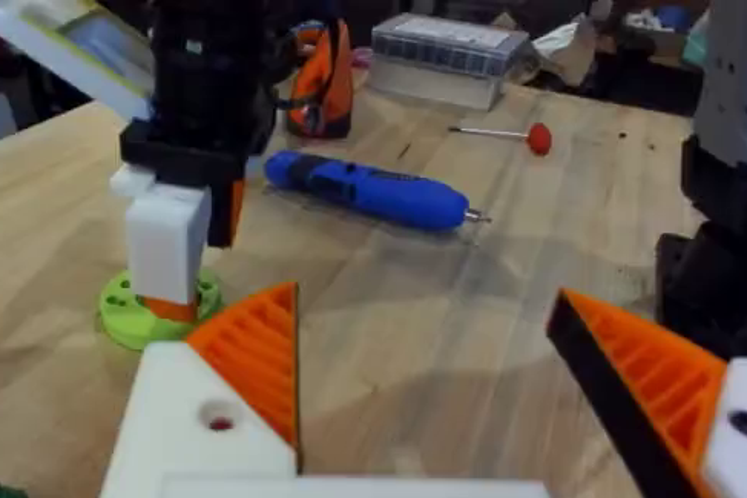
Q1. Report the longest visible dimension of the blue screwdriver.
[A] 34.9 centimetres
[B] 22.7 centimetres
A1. [B]

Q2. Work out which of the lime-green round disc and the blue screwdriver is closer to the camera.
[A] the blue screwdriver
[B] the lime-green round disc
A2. [B]

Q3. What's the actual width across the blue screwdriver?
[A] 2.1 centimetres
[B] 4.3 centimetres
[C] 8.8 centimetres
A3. [B]

